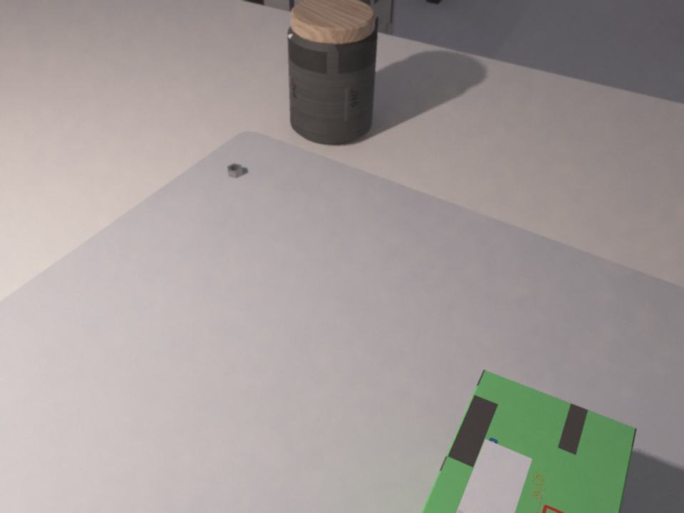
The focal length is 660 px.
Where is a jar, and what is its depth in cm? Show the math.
Location: (331, 70)
Edge pixels: (288, 72), (375, 72)
Apparent size = 375 - 288 = 87 px
Physical size ≈ 8.0 cm
Distance from the camera = focal length * physical size / apparent size = 660 * 8.0 / 87 = 60.7 cm
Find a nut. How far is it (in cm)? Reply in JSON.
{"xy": [234, 170], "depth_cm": 60.5}
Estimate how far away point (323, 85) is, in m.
0.61
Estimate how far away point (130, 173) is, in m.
0.61
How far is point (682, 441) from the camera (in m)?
0.41
